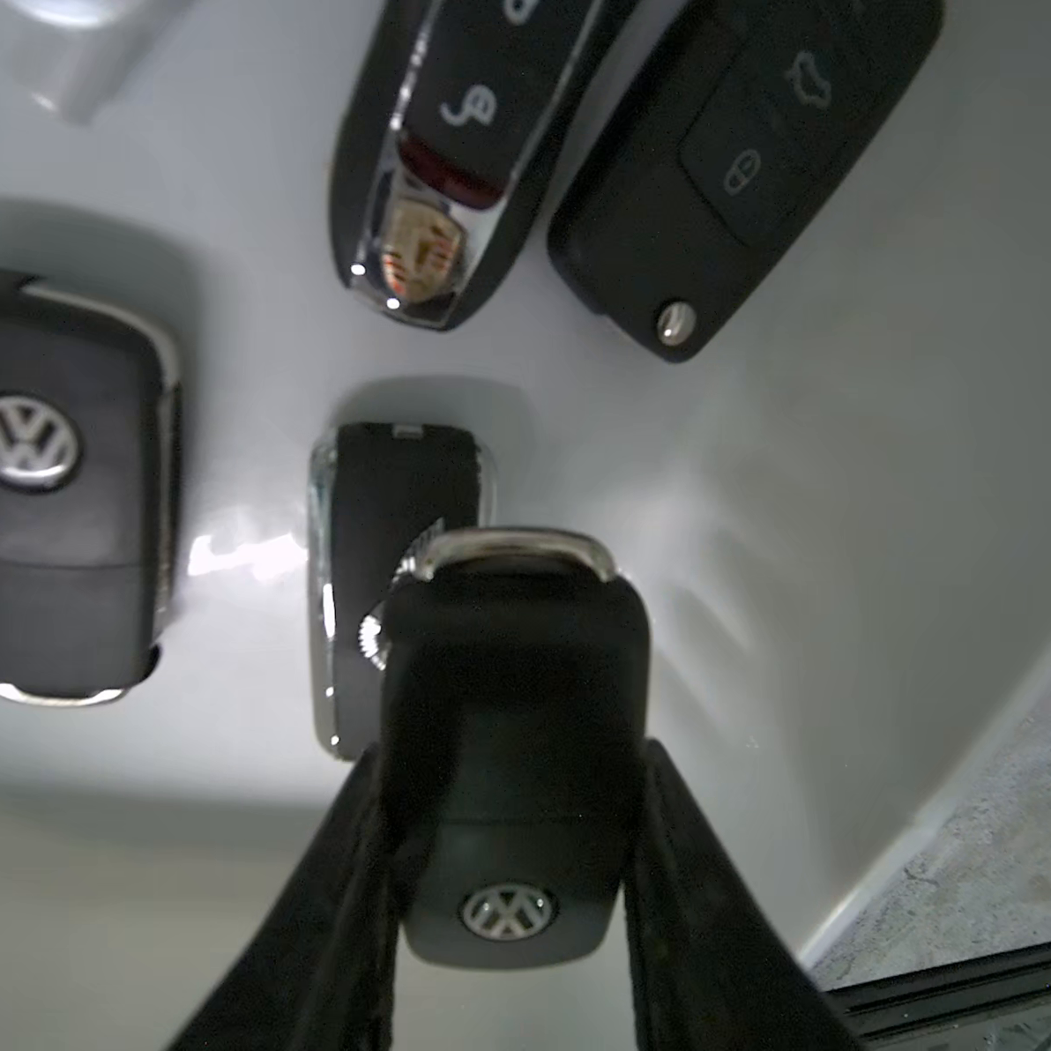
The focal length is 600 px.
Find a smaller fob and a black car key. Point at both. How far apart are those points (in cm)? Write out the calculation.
Smaller fob: pixel (400, 483), depth ≈ 9.7 cm
Black car key: pixel (771, 83), depth ≈ 8.8 cm
Offset across the image ≈ 7.8 cm
Depth offset = 9.7 − 8.8 = 0.9 cm
Total distance = √(offset across the image² + depth offset²) = √(7.8² + 0.9²) = 7.9 cm
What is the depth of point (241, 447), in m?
0.107
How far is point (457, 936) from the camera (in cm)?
8.8
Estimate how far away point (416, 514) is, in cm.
9.8
